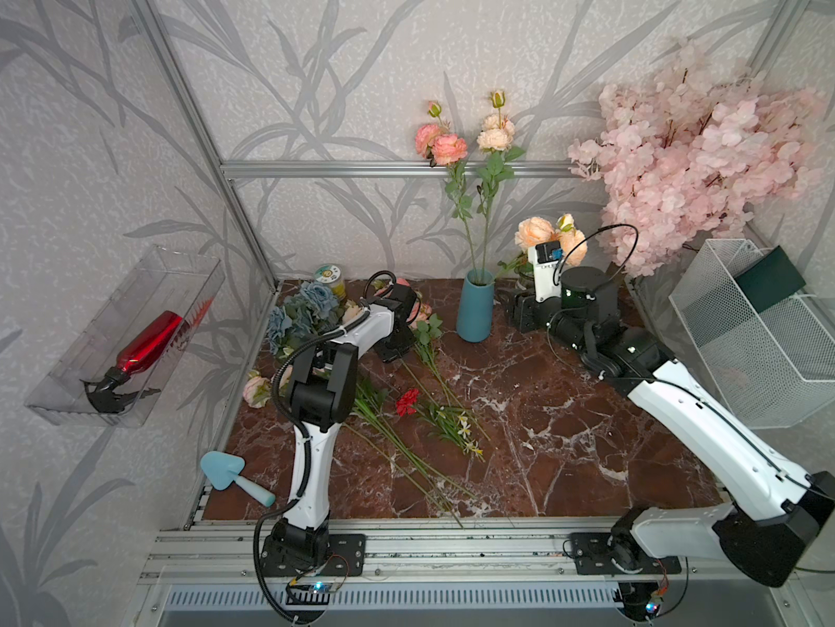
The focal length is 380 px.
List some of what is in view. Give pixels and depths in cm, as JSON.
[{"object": "pink cherry blossom tree", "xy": [681, 151], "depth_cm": 74.2}]
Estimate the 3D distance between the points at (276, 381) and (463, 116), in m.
0.71
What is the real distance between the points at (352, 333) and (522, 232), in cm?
37.7
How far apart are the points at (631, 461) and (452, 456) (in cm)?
40.5
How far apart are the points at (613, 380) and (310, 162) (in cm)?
85.9
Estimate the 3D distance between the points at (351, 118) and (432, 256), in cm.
45.7
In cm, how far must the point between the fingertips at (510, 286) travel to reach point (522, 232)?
11.8
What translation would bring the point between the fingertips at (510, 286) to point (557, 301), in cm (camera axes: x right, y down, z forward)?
5.3, 3.1, -11.0
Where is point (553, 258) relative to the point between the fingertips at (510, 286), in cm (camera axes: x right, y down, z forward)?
4.4, -3.3, -12.2
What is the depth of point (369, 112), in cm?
87.8
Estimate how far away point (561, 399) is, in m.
0.97
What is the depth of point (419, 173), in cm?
97.1
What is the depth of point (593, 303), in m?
0.50
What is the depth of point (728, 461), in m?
0.42
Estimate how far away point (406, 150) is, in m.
0.95
